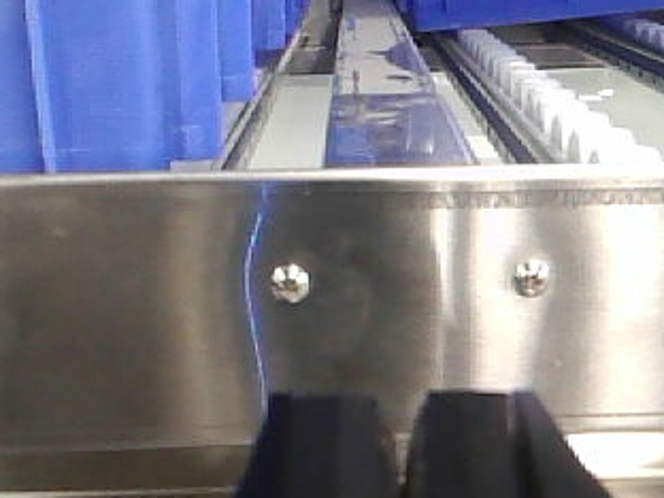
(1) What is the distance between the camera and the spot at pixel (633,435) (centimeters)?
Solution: 26.1 centimeters.
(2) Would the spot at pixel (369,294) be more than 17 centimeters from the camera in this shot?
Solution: Yes.
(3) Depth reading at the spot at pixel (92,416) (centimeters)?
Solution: 25.6 centimeters.
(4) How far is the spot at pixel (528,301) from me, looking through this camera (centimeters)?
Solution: 24.9 centimeters.
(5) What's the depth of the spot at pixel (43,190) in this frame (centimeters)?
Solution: 23.7 centimeters.
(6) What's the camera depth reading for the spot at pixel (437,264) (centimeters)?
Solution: 24.6 centimeters.
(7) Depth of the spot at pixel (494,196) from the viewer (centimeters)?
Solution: 24.1 centimeters.
